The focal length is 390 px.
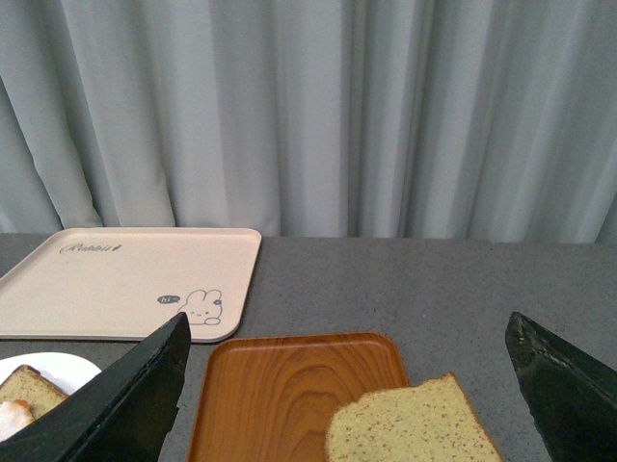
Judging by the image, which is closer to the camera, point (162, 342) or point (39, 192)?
point (162, 342)

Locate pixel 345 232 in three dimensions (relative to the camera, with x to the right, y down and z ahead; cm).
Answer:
(6.6, -0.6, 69.6)

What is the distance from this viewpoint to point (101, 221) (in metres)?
0.70

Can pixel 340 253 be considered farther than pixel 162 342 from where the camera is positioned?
Yes

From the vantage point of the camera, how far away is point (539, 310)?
1.708 feet

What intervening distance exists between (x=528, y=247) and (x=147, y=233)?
672mm

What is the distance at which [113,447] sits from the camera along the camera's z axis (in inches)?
2.68

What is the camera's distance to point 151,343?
0.08 m

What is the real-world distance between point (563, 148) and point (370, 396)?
0.53 meters

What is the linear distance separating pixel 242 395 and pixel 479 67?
0.54 metres

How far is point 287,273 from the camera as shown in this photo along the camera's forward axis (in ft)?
1.95

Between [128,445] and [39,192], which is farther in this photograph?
[39,192]

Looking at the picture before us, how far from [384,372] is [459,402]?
0.09 m

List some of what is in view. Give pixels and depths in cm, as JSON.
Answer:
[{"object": "squarish tan speckled bread slice", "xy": [411, 423], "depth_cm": 34.6}, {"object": "orange wood-grain tray", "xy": [279, 395], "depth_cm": 40.2}]

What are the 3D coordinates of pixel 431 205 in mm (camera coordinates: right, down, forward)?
(214, -53, 671)

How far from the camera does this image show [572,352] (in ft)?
0.27

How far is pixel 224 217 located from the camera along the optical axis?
0.68 m

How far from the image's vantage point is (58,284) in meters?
0.57
